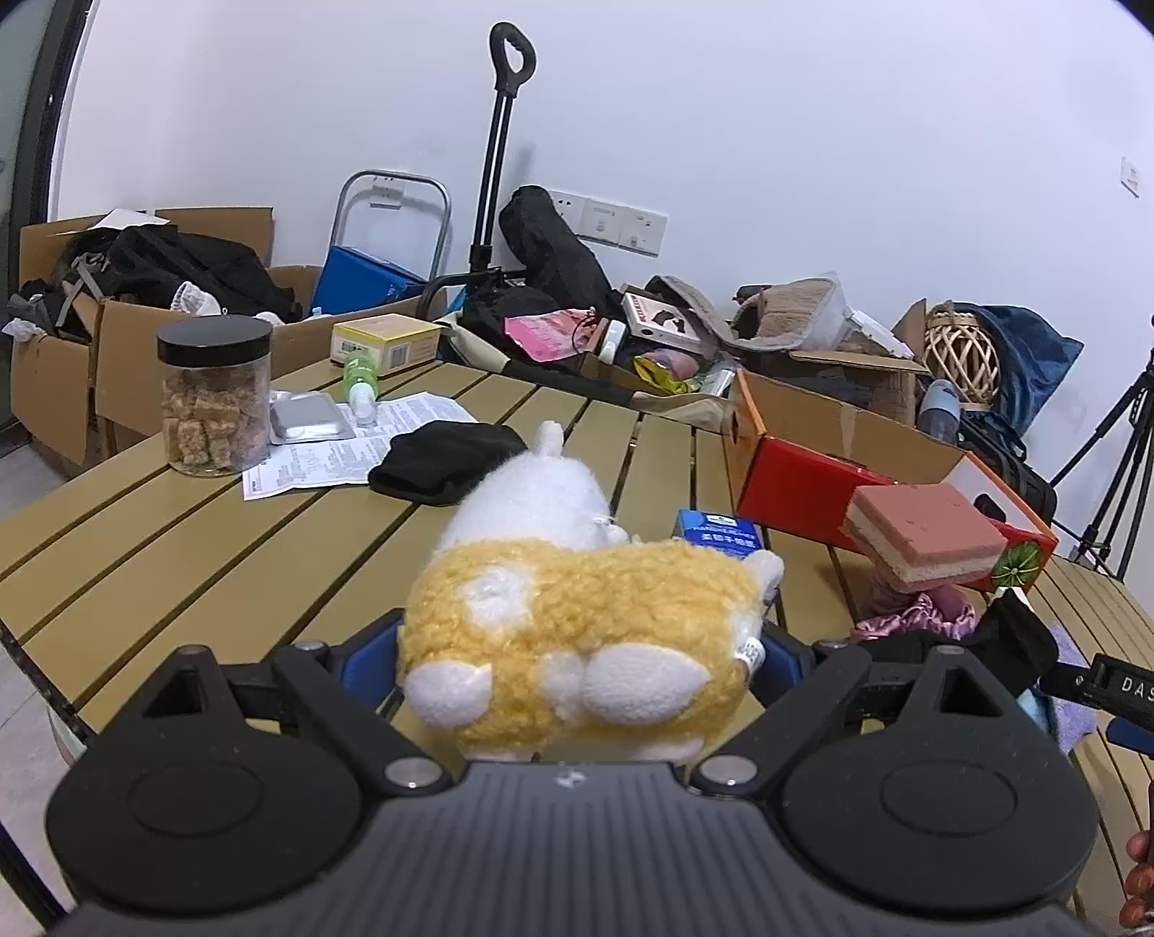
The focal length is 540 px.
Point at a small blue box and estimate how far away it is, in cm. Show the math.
Pixel: (730, 535)
Endpoints: (676, 518), (761, 544)
Size in pixels = √((761 − 676)² + (544 − 518)²) = 89 px
True size ≈ 5.6 cm
Distance = focal length × true size ÷ size in pixels = 540 × 5.6 ÷ 89 = 34.0 cm
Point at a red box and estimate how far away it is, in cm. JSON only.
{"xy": [799, 450], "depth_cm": 37.0}
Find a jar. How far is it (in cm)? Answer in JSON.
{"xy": [214, 359], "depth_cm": 26.9}
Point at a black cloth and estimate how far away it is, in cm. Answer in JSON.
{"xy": [434, 463], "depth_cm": 34.3}
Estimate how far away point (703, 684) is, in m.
0.099
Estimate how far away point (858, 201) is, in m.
0.886
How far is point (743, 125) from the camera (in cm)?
87.9
